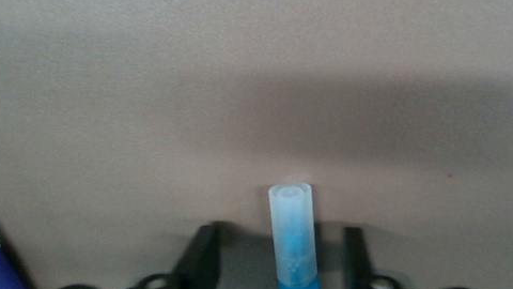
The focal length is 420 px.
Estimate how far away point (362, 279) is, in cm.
12.0
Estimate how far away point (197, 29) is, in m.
0.14
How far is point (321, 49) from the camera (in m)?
0.15
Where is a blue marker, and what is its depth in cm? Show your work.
Pixel: (291, 199)
Edge pixels: (277, 271), (317, 268)
Size in the image = √((317 − 277)² + (271 − 268)²) = 40 px
True size ≈ 1.5 cm
Distance = focal length × true size ÷ size in the image = 420 × 1.5 ÷ 40 = 15.8 cm
